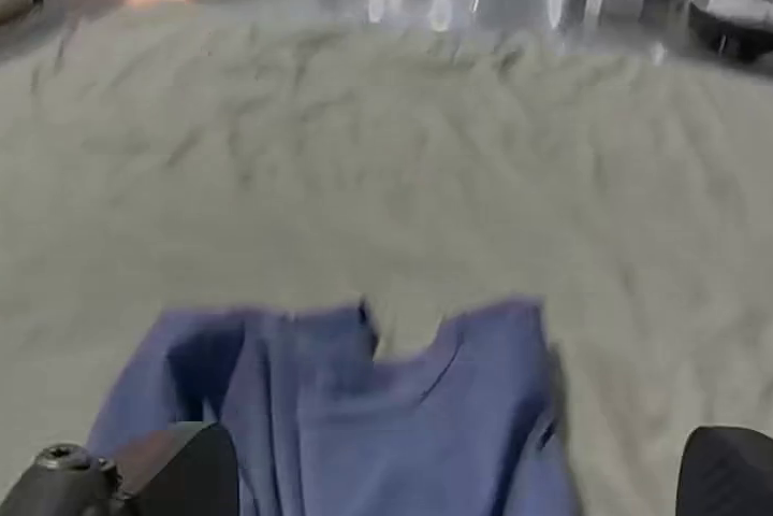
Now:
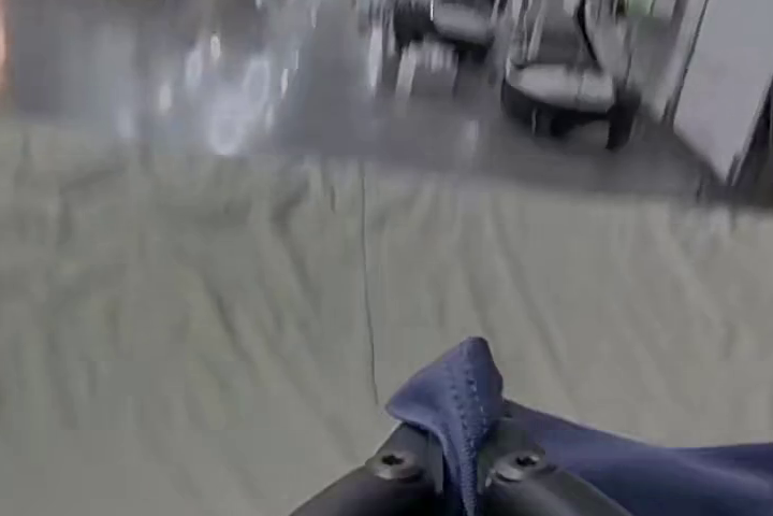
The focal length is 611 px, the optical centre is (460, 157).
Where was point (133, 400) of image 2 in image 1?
[378, 184]
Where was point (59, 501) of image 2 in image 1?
[305, 253]
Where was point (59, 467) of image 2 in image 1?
[306, 228]
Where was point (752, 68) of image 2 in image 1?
out of view
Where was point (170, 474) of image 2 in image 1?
[416, 237]
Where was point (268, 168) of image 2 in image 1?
[485, 37]
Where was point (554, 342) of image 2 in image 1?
[765, 178]
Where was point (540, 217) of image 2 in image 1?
[742, 92]
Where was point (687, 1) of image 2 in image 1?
out of view
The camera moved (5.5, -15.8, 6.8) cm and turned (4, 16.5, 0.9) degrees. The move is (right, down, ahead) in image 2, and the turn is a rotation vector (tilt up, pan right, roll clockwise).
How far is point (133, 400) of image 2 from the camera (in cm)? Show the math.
Match in image 1: (378, 184)
Lens distortion: too large to triangulate
Estimated depth ≈ 49.8 cm
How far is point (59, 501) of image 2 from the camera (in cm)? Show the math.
Match in image 1: (305, 253)
Lens distortion: too large to triangulate
Estimated depth ≈ 37.2 cm
